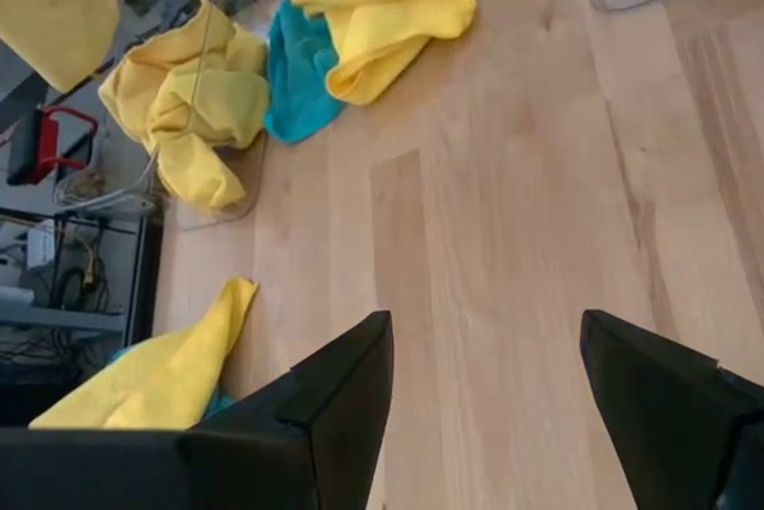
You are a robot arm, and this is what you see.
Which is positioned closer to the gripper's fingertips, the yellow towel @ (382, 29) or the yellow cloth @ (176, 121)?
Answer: The yellow towel.
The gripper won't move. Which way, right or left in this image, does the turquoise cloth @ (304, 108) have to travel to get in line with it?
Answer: Right.
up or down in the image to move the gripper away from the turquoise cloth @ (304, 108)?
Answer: Down.
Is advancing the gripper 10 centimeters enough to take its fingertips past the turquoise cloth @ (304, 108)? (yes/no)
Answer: No.
